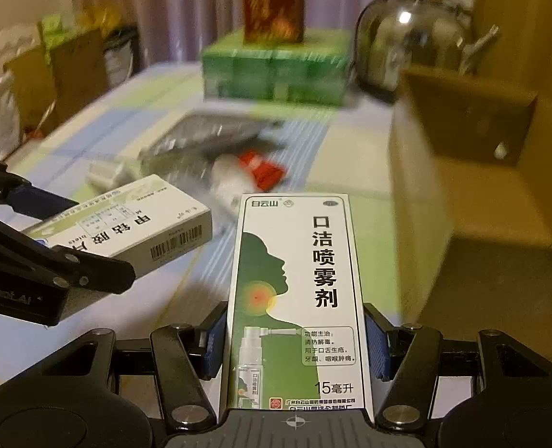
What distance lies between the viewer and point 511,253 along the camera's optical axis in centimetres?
16.6

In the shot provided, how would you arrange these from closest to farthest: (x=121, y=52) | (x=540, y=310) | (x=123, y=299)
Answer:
(x=540, y=310)
(x=123, y=299)
(x=121, y=52)

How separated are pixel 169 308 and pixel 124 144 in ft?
1.084

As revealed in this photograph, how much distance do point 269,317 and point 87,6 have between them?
2084 mm

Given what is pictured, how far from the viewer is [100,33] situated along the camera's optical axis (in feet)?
4.052

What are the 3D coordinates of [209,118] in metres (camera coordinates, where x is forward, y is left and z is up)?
(0.442, 0.085, 0.134)

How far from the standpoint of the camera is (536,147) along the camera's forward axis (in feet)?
1.240

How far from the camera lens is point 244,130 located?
44.4 cm

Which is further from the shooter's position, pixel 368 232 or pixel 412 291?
pixel 368 232

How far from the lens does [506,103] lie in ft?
1.250

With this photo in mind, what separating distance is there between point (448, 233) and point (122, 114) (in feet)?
1.973

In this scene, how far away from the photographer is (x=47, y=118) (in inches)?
41.70

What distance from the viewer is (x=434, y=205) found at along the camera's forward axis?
20.4 cm

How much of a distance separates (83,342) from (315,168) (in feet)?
1.287

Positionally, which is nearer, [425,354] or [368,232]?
[425,354]

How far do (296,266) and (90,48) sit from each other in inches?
58.37

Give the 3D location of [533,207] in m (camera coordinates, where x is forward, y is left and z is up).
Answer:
(0.375, -0.326, 0.021)

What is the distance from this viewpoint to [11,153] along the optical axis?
0.938m

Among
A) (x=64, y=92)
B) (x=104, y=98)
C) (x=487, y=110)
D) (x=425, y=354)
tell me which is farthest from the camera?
(x=64, y=92)

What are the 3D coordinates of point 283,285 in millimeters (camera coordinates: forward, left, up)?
(129, -3, -22)

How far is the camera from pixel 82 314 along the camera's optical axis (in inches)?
10.92

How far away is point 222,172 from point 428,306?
0.281 m

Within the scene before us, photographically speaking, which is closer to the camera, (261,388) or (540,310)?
(261,388)
